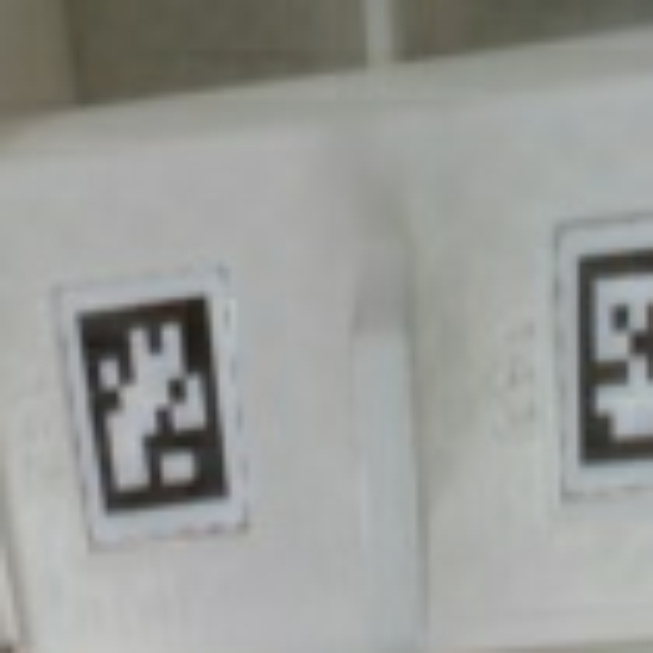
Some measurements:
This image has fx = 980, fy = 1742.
Can you tell how much farther the camera is from pixel <108, 27> than from pixel <264, 208>?
A. 5 centimeters B. 7 centimeters
A
How far back from the lens is pixel <258, 631>?
A. 34 centimeters B. 16 centimeters C. 74 centimeters D. 8 centimeters
B
Estimate depth: pixel <52, 295>.
A. 15 centimeters B. 9 centimeters
A
